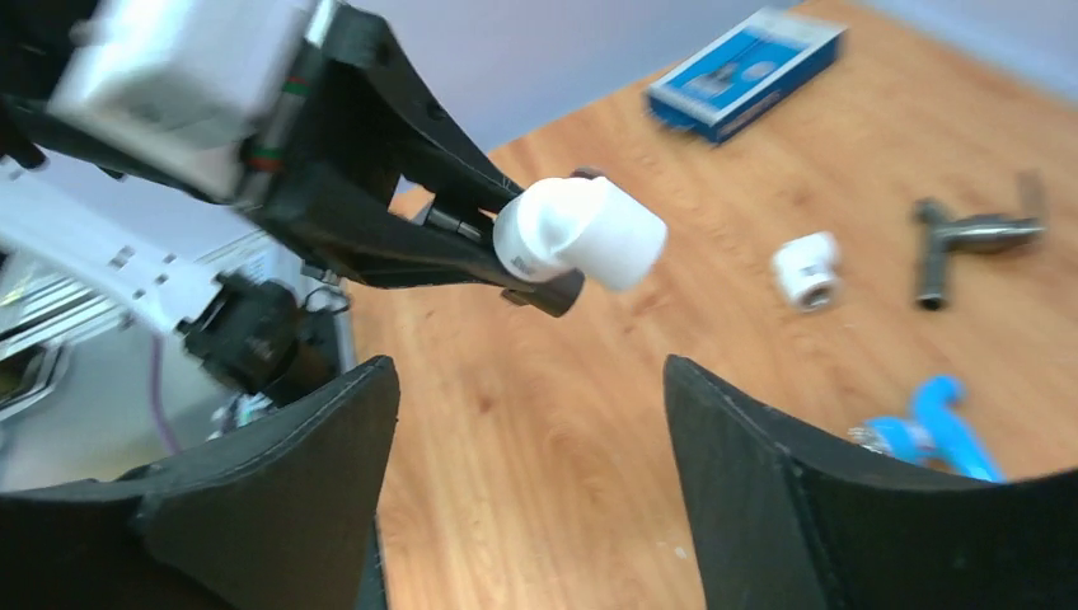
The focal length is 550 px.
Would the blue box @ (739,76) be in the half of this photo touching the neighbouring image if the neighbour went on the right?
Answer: yes
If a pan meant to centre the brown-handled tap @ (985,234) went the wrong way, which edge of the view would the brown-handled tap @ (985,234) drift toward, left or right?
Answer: right
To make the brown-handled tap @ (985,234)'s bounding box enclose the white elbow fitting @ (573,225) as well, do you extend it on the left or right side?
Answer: left
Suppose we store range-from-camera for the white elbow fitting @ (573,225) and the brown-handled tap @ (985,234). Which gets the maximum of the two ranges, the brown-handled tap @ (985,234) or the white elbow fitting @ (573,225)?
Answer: the brown-handled tap
